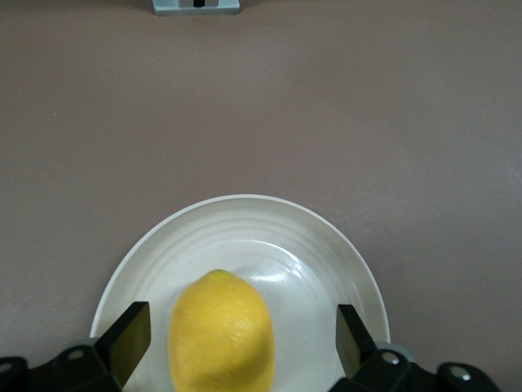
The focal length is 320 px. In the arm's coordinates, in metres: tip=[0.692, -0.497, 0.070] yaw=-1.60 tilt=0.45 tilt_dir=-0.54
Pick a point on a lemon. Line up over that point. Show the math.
Lemon: pixel (220, 331)
Spot straight below the gripper: (241, 318)
Gap right in the image ~ -0.011 m
Gap up in the image ~ -0.005 m
Image right, in the arm's axes = (cos(yaw), sin(yaw)) = (cos(-1.60), sin(-1.60)) = (-0.029, -1.000)
Image up, in the arm's axes = (-sin(yaw), cos(yaw)) = (1.000, -0.029)
Move = gap right * image right + gap up * image up = -0.011 * (-0.029, -1.000) + (-0.005) * (1.000, -0.029) = (-0.005, 0.011) m
Goal = tip + move = (0.692, -0.497) + (-0.005, 0.011) = (0.687, -0.486) m
Distance to move = sqrt((-0.005)**2 + 0.011**2) = 0.012 m
Lined up before moving (within 0.02 m)? 0.012 < 0.02, so yes
